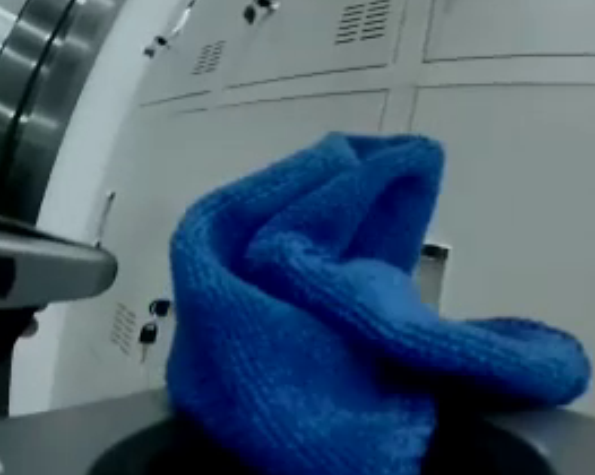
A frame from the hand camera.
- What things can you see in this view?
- Blue cloth, pale metal lockers, keys in locks, part of a gripper
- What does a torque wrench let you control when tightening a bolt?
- How much turning force is applied
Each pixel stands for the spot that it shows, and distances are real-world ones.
- Measure pixel x=471, y=261 to pixel x=59, y=154, straight line.
- About 29.2 in
- What's the length of the vector from pixel x=236, y=229 to the bunched blue cloth @ x=326, y=308?
- About 1.1 in
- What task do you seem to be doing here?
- Apparently handling a cloth near some lockers
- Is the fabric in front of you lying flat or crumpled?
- It is crumpled up, with several folds.
- Could you check if the bunched blue cloth @ x=326, y=308 is closer to the camera than 1 in? (yes/no)
- No
